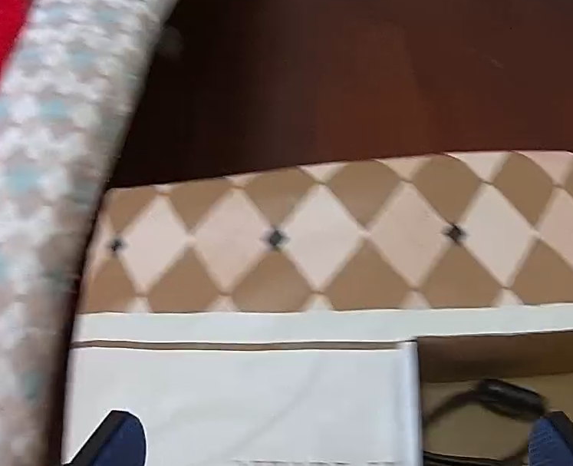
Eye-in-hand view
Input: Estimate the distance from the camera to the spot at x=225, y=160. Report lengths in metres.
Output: That's 0.979 meters.
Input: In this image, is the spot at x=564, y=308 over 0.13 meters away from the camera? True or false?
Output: True.
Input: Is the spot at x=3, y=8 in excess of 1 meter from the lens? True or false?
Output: False.
